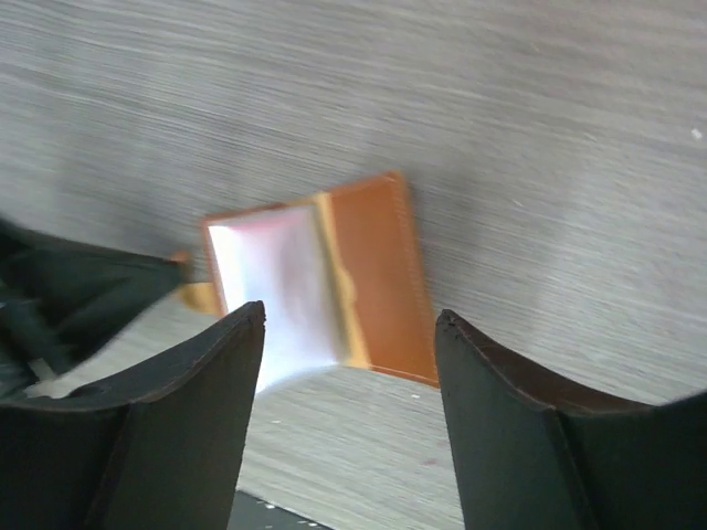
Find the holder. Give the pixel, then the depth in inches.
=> x=376, y=276, 9.9 inches
